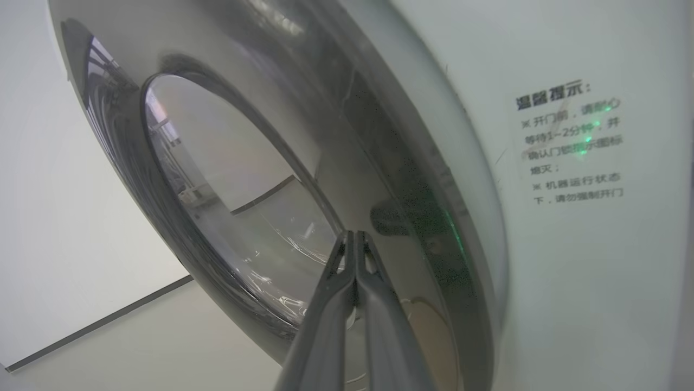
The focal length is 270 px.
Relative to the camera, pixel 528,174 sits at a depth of eighty-eight millimetres.
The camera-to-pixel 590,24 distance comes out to sixty-four millimetres.
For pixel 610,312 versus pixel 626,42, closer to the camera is pixel 626,42.
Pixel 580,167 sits seventy-nine millimetres from the camera.
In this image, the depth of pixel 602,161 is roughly seventy-six millimetres.
